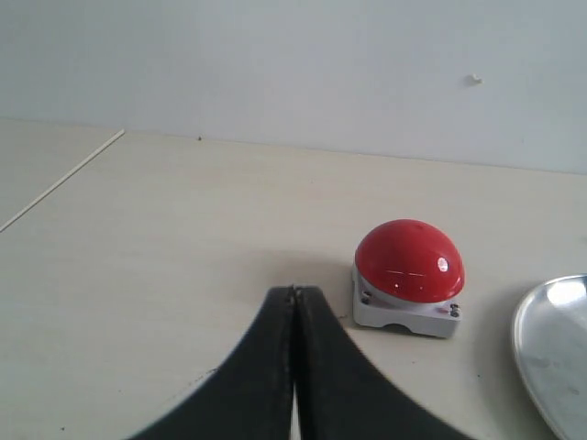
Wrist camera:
What's the distance to the surface at (403, 270) from the camera position? A rough figure will do. 36cm
Report the depth value at the surface at (525, 386). A rough figure will do. 33cm
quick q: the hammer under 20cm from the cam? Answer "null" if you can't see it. null
Depth reading at the red button? A rough figure will do. Answer "null" if you can't see it. 36cm
